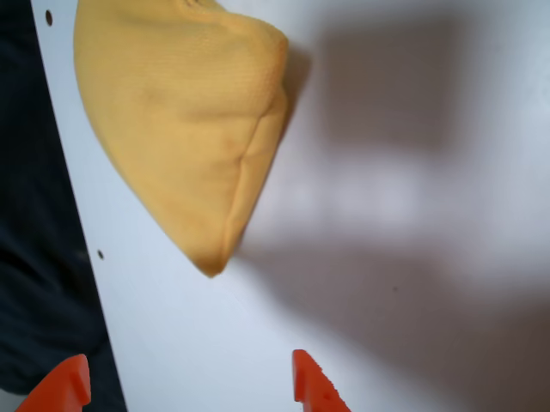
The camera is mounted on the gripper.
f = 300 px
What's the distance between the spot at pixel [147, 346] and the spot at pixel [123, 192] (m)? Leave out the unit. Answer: 0.151
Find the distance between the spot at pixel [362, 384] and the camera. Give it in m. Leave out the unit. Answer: 0.145
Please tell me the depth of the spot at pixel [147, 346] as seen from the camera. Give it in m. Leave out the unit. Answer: 0.273
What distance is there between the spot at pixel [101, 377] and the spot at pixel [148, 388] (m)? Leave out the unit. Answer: 0.480
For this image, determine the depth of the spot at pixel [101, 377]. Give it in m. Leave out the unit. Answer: 0.664
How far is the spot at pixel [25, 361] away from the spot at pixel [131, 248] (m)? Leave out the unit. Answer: 0.520
